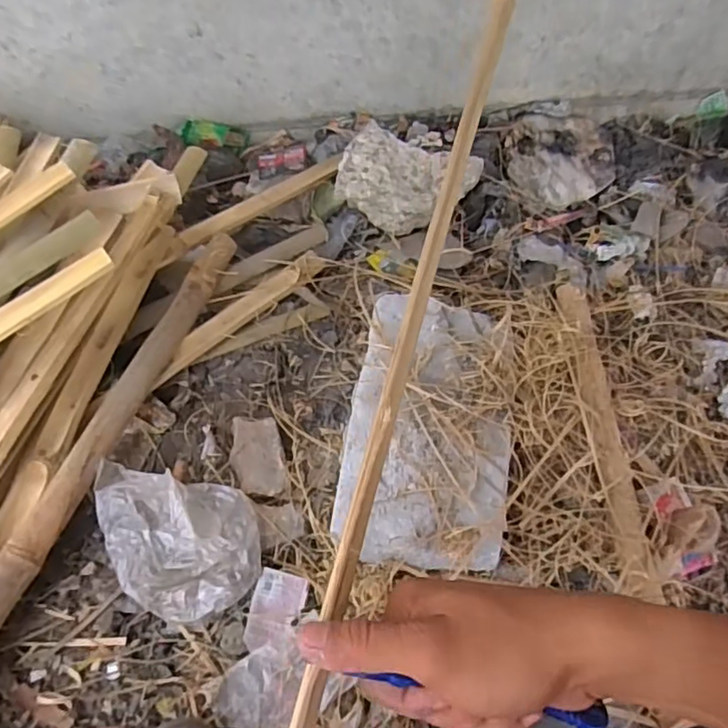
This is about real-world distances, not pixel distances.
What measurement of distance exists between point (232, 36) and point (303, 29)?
0.371 ft

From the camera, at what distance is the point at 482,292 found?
3.056ft

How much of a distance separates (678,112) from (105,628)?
131.1 centimetres

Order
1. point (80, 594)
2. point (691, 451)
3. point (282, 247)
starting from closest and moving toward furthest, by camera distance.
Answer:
point (80, 594)
point (691, 451)
point (282, 247)

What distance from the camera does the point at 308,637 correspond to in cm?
27.5

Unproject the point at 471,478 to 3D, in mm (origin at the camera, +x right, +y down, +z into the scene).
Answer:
(125, 133, 686)

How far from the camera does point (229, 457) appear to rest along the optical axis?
0.776 metres

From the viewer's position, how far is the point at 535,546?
70.6cm

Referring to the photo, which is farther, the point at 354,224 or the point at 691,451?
the point at 354,224

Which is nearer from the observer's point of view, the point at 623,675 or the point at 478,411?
the point at 623,675

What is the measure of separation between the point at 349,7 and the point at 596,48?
1.473 ft

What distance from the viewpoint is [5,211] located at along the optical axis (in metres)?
0.716

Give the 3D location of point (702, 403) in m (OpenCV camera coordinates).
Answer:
(0.477, 0.056, 0.836)

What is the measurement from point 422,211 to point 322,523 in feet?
1.684

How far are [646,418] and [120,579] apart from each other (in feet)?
2.246

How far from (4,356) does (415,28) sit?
0.797 m

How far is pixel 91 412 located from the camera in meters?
0.748

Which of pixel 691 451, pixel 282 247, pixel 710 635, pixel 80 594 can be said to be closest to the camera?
pixel 710 635

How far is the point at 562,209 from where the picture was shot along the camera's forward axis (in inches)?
40.92

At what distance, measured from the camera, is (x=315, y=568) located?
0.710 m

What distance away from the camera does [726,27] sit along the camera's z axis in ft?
3.397

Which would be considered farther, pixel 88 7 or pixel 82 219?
pixel 88 7

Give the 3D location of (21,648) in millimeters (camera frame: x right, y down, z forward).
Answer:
(-375, 312, 651)
